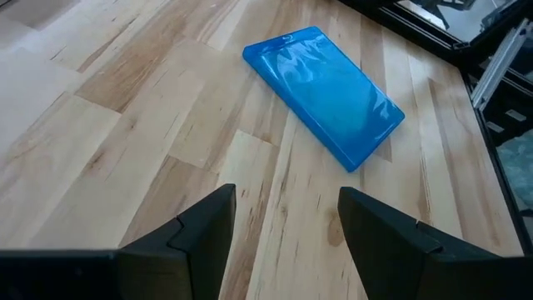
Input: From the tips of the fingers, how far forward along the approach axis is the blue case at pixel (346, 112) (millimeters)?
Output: 204mm
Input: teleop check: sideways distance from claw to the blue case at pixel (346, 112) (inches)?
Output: Right: 3.0in
